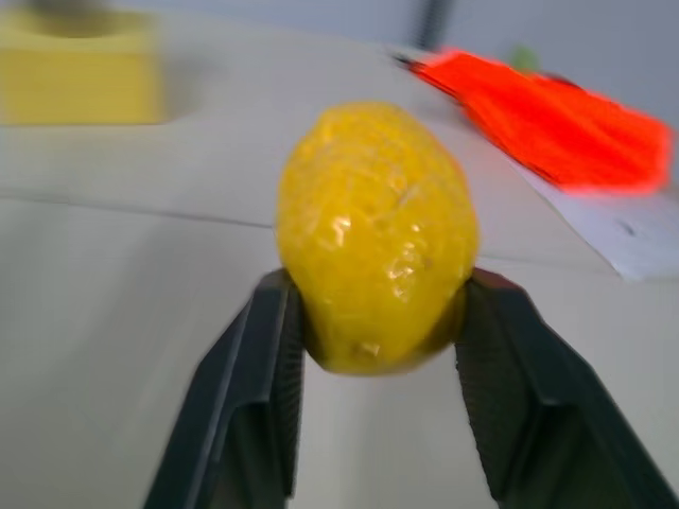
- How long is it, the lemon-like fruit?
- Roughly 58 millimetres.
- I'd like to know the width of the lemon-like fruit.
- Roughly 40 millimetres.
